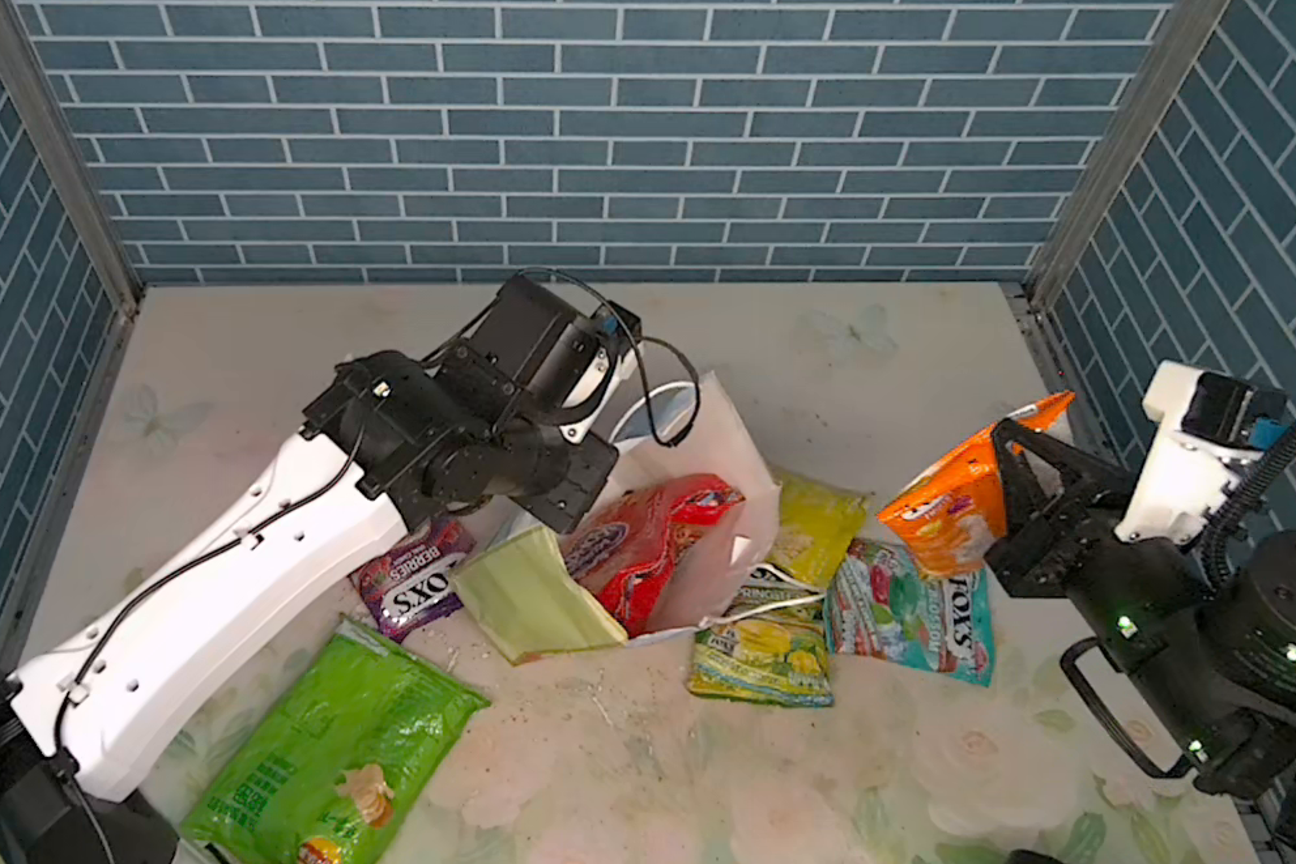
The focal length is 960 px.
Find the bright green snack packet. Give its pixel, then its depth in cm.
(318, 786), 80.4 cm
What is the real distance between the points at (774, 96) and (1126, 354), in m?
0.514
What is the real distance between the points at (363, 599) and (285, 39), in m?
0.579
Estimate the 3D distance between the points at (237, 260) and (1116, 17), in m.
1.044
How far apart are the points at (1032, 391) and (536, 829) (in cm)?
77.4
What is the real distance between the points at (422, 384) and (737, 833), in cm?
55.9
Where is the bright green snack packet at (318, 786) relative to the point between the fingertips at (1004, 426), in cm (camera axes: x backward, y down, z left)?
-23.2, 31.3, 46.4
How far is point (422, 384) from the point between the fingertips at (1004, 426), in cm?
34.6
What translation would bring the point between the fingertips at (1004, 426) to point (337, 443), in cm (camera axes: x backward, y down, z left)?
10.1, 0.3, 37.4
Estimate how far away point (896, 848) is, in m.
0.821
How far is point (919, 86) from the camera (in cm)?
105.0
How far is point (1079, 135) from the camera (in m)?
1.104
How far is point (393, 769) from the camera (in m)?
0.813
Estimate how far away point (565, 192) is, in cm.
116.1
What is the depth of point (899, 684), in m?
0.910
